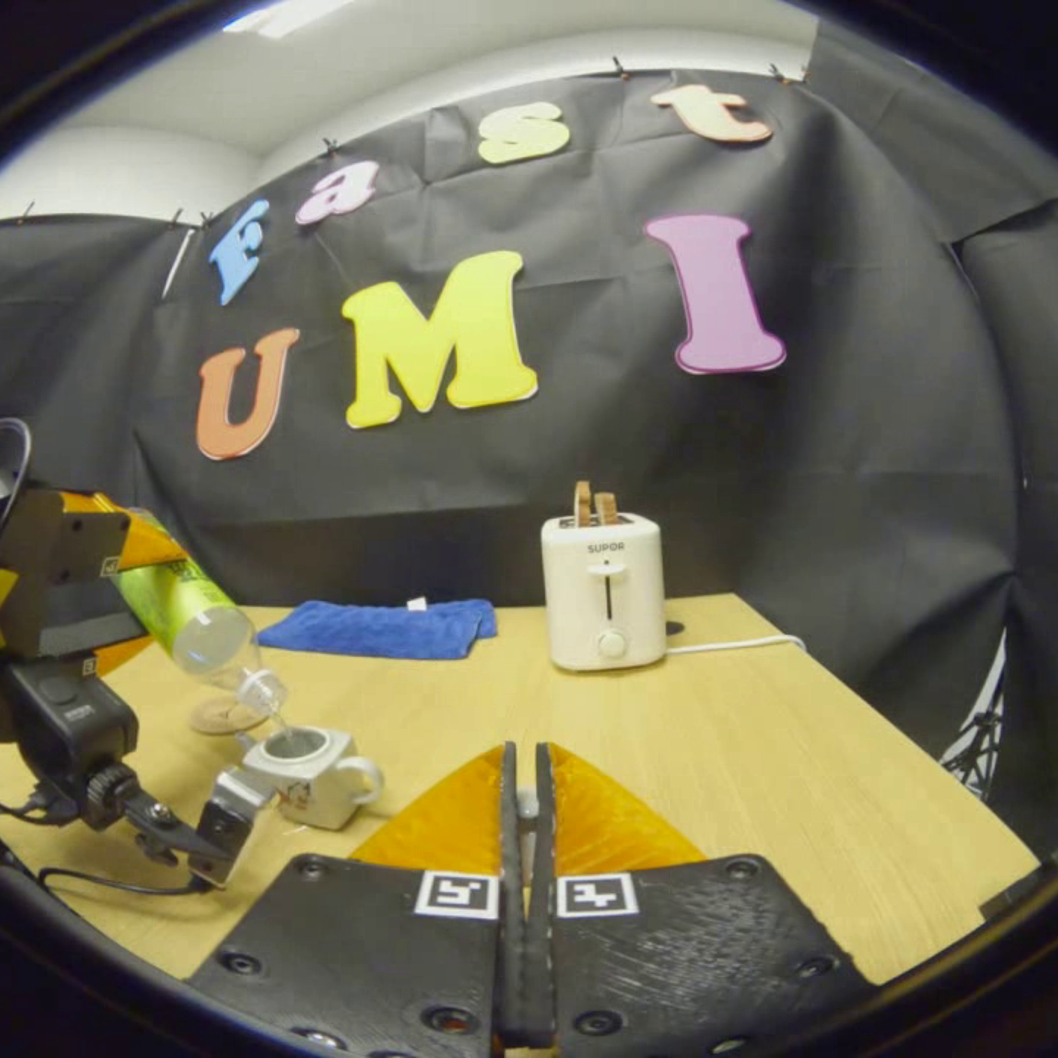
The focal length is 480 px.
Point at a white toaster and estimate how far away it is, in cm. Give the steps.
Position in the image: (604, 585)
Opposite edges: (546, 591), (662, 582)
Span in pixels = sqrt((662 - 546)^2 + (591 - 582)^2) = 116 px
Real span ≈ 11.8 cm
Depth = focal length * real span / span in pixels = 480 * 11.8 / 116 = 48.8 cm
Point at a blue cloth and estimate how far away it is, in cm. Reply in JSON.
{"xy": [428, 634], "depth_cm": 63.7}
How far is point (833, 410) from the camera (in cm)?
55.3
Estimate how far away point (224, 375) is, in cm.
92.3
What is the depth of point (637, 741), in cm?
34.2
